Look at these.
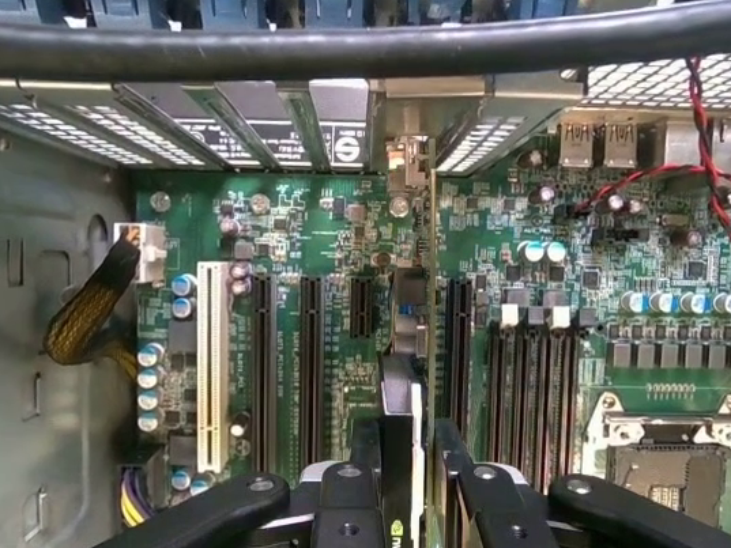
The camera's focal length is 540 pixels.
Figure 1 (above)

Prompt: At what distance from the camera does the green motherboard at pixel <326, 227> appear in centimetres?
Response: 22.7 cm

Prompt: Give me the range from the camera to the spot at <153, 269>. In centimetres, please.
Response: 21.3 cm

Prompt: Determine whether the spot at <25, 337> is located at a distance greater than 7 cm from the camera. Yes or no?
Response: yes

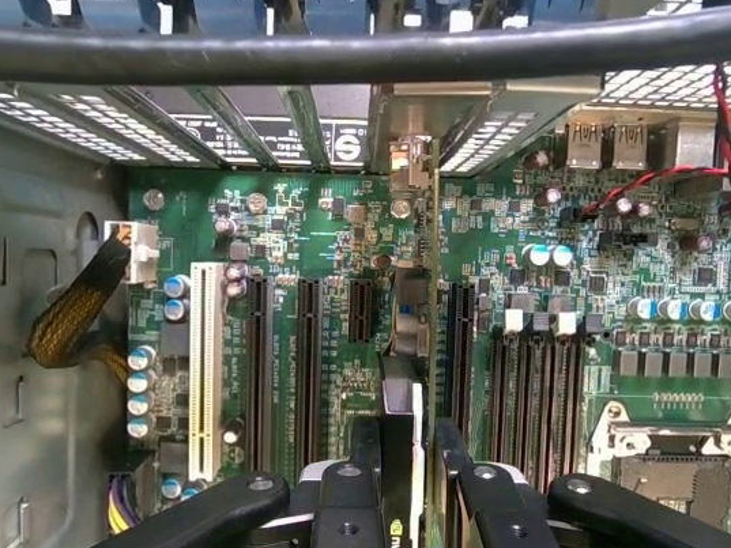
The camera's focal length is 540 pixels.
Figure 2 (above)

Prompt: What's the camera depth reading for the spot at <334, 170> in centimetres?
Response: 22.0 cm

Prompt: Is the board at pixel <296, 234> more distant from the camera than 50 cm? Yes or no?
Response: no

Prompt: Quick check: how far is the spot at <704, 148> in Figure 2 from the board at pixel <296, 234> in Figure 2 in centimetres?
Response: 15.5 cm

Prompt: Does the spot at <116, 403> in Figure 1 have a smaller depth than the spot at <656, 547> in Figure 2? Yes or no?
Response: no

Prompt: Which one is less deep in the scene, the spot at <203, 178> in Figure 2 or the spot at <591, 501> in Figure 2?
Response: the spot at <591, 501> in Figure 2

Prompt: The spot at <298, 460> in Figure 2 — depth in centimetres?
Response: 21.7 cm

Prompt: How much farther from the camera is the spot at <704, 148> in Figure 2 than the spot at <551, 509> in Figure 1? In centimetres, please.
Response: 9.2 cm

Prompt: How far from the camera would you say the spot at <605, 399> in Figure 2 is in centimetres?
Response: 22.2 cm

